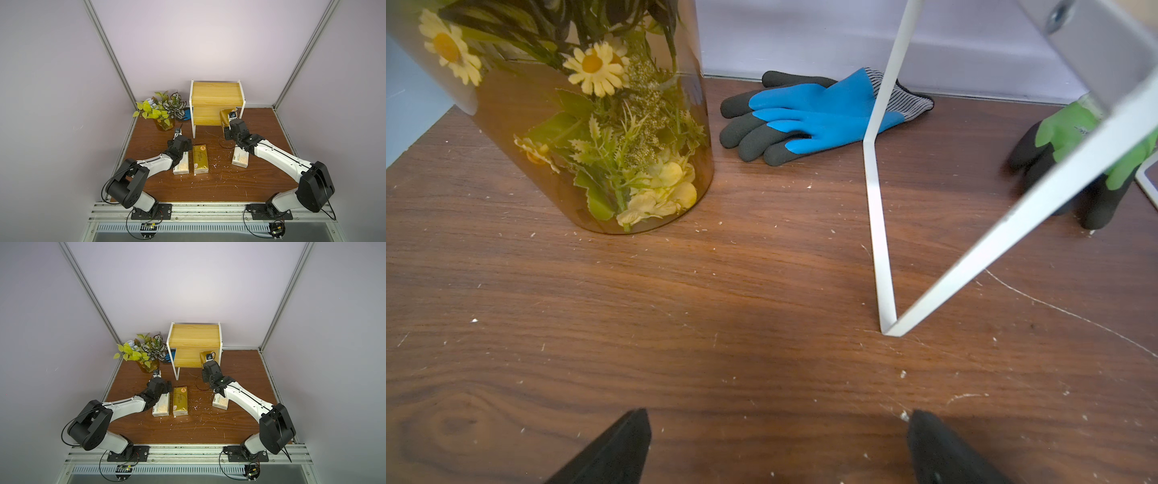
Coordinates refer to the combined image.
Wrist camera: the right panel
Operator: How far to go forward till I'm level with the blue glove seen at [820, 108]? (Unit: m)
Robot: approximately 0.264 m
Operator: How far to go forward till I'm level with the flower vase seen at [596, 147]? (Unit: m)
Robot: approximately 0.115 m
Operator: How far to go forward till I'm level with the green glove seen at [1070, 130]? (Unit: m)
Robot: approximately 0.236 m
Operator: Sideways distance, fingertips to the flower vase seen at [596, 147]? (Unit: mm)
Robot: left by 108 mm
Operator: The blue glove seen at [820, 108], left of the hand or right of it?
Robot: right
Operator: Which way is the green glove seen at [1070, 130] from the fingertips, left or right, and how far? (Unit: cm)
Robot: right by 30.0 cm
